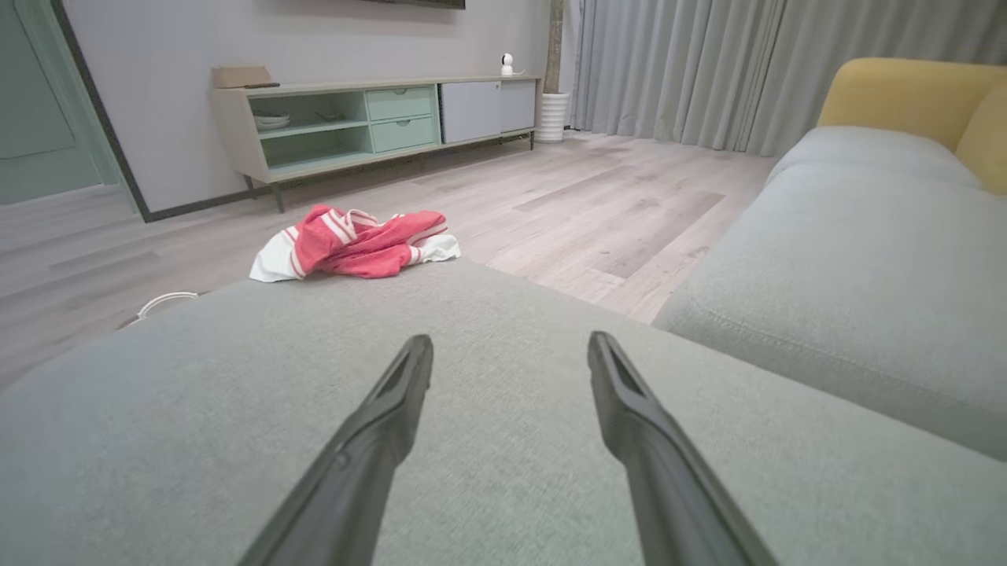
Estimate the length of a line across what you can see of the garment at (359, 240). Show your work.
Physical span ≈ 25.1 cm
Opposite edges: (265, 244), (454, 237)
Span in the image = √((454 - 265)² + (244 - 237)²) = 189 px
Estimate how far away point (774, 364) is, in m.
0.436
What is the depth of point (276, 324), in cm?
38.0
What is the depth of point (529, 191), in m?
2.072
